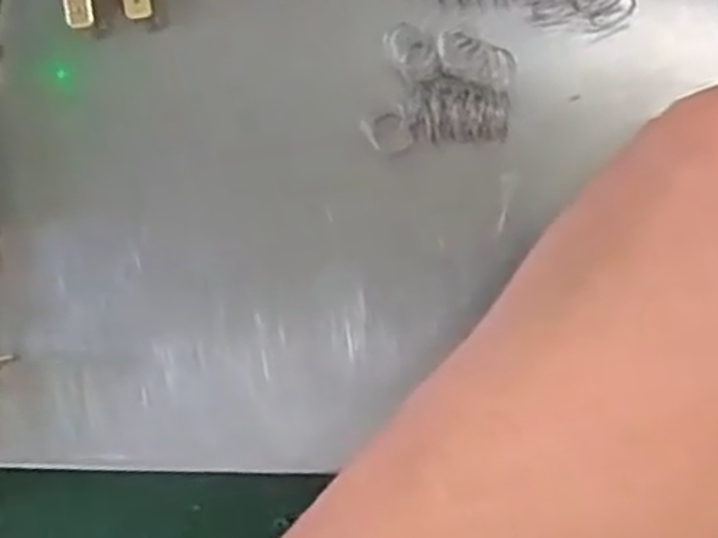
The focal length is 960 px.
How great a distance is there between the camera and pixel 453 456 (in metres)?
0.17

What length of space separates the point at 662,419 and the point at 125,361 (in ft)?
0.43

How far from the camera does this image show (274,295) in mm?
225

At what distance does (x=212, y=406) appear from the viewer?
0.734 ft

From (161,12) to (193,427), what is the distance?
10.3 centimetres

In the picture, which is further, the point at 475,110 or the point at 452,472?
the point at 475,110

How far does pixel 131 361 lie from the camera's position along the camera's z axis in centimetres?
23.0

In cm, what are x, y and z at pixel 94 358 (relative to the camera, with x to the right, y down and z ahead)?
(-6.4, 2.2, 23.2)

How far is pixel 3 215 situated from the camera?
243 millimetres

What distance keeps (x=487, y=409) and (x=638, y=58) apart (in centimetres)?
9.6

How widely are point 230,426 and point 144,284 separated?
41 millimetres

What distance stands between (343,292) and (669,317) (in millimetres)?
89

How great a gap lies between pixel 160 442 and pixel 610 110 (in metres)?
0.13

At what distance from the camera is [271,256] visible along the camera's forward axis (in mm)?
225

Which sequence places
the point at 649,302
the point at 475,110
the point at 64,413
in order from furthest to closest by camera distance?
the point at 64,413
the point at 475,110
the point at 649,302

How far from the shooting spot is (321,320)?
22.1 cm

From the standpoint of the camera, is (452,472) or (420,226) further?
(420,226)

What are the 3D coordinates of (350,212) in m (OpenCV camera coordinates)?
(-0.002, -0.013, 0.222)

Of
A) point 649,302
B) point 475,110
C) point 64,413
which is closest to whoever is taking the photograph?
point 649,302

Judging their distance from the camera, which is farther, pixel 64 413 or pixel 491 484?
pixel 64 413

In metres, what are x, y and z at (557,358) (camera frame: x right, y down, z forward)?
(0.034, 0.015, 0.163)

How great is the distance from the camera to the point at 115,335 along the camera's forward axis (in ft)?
0.76

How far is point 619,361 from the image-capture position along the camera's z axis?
15.3cm
